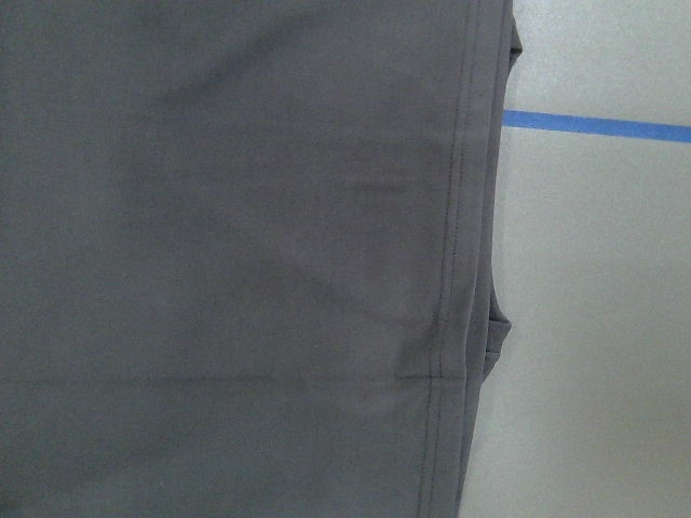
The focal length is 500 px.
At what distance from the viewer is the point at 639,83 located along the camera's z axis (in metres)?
0.302

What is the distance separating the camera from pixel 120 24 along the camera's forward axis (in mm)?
313

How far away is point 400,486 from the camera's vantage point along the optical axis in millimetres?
297

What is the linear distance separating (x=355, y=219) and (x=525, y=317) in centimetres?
11.8

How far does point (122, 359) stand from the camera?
304 millimetres

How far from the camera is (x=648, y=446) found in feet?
0.965

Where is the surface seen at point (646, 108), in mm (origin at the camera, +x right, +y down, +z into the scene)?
(181, -90, 301)

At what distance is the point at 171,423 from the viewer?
30.2cm

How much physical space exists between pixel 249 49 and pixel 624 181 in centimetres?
24.3

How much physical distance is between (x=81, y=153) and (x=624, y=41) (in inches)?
13.42

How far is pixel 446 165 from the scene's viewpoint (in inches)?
11.91

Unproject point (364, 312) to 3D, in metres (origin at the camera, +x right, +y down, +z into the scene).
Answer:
(0.011, 0.033, 0.301)

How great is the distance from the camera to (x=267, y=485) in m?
0.299

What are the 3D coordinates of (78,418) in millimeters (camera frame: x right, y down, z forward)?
(-163, 98, 303)

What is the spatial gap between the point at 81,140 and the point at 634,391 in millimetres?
369

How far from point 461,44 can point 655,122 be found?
126 mm

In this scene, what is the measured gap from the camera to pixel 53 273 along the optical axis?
30.8 centimetres

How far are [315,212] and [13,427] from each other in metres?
0.227
